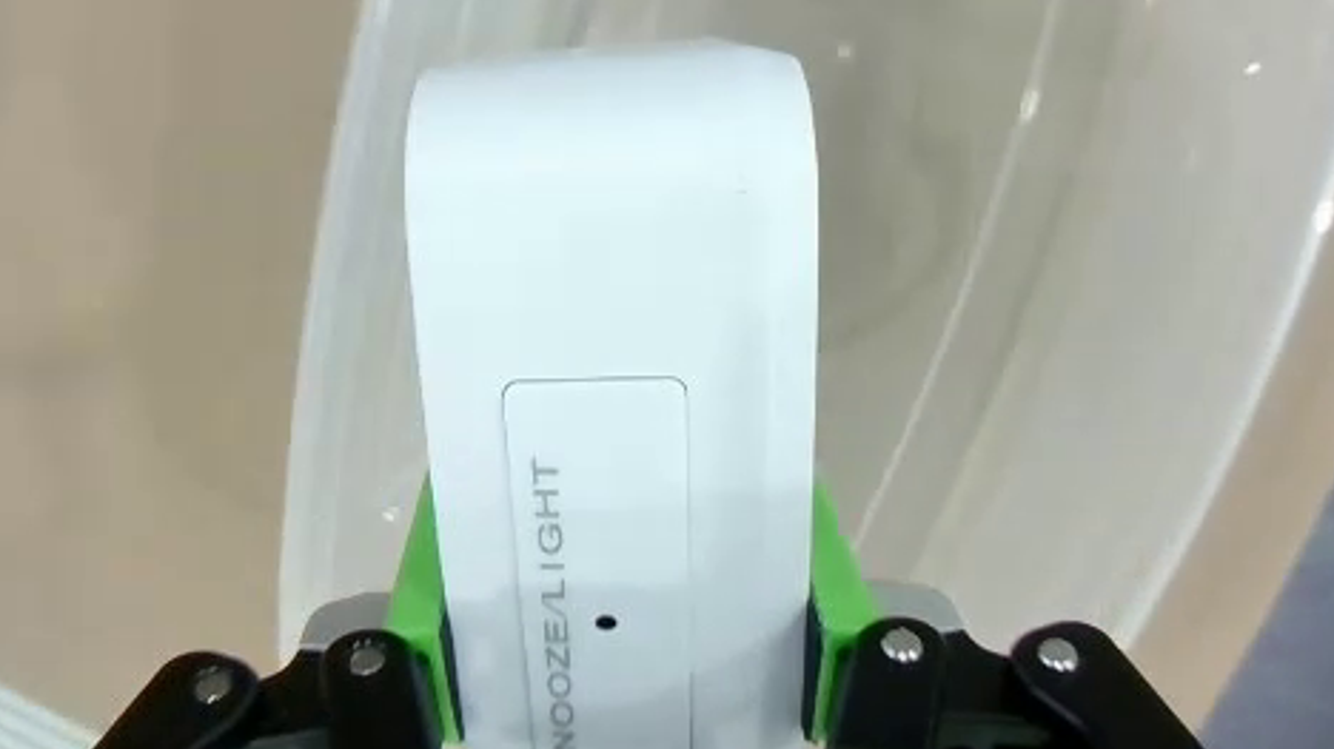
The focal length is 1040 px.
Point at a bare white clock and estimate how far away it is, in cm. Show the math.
Pixel: (617, 474)
Edges: (430, 465), (812, 451)
Size in pixels = √((812 - 430)² + (465 - 451)²) = 382 px
Real size ≈ 4.4 cm
Depth = focal length × real size / size in pixels = 1040 × 4.4 / 382 = 12.0 cm
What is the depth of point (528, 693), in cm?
12.1
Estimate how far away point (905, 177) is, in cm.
30.5
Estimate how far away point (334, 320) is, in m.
0.231
